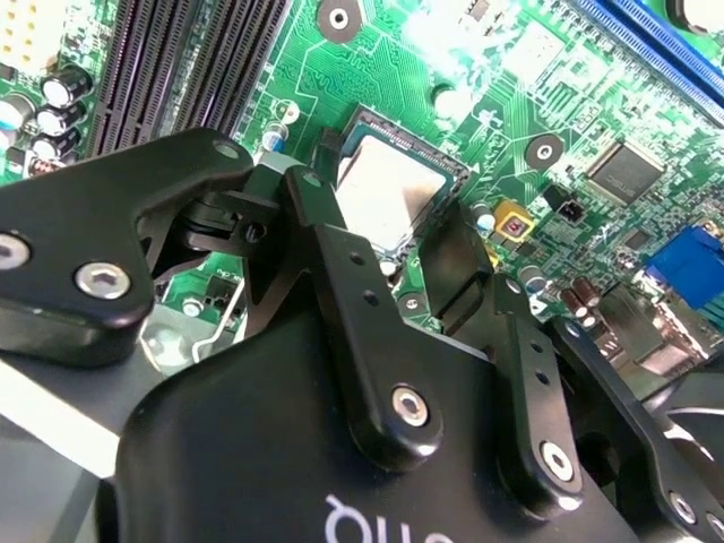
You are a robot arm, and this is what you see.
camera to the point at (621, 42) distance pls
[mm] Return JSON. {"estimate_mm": 121}
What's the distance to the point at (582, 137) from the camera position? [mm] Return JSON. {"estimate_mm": 139}
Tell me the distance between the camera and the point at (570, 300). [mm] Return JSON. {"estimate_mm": 174}
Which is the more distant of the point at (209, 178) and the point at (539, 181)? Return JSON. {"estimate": "point at (539, 181)"}
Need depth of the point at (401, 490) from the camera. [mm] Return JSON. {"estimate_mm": 63}
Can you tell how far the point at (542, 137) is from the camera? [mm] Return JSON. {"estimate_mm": 139}
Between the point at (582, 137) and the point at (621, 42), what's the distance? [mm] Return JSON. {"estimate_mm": 28}
